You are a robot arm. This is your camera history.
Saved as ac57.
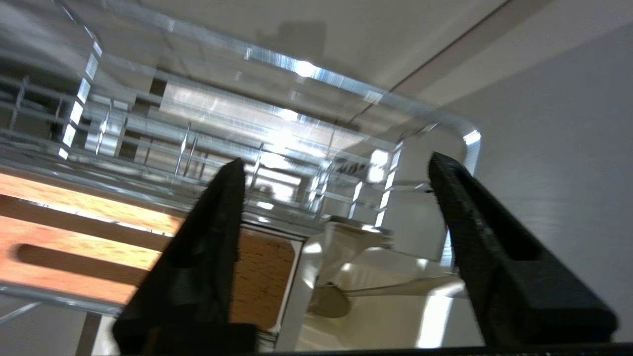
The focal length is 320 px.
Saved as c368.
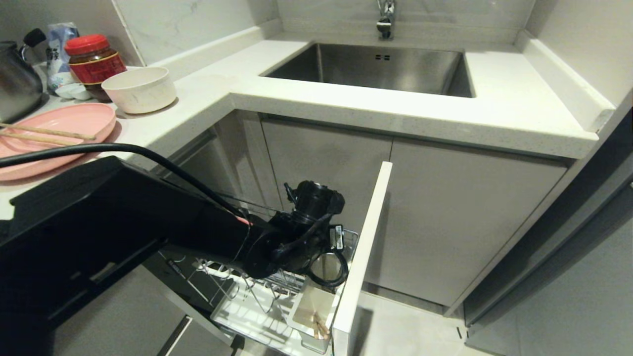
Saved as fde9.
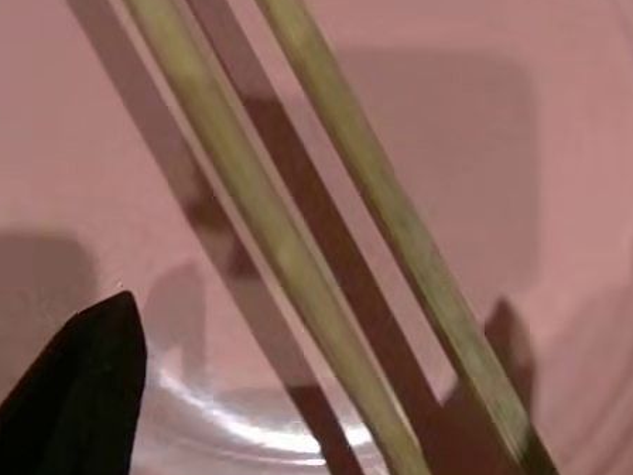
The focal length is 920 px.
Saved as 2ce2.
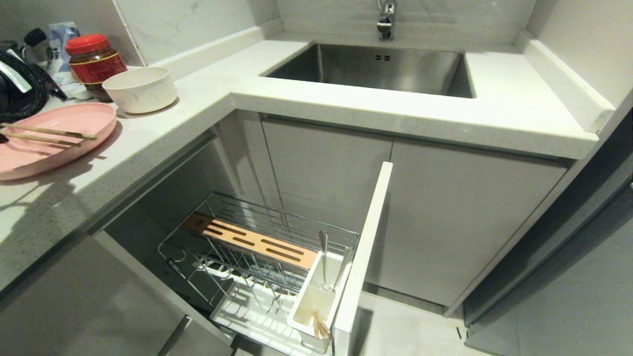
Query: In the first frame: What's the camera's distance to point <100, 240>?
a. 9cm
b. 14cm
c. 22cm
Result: b.
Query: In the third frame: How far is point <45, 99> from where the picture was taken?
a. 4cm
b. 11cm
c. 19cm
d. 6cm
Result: c.
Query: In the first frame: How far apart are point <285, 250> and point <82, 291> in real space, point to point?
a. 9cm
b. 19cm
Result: a.
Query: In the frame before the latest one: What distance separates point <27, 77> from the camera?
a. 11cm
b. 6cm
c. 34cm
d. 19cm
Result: d.
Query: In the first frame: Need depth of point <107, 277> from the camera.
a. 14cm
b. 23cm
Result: a.
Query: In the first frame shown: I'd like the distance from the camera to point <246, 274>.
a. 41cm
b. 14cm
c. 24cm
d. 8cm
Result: b.
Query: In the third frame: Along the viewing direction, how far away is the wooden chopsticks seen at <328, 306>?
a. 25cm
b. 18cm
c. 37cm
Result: b.
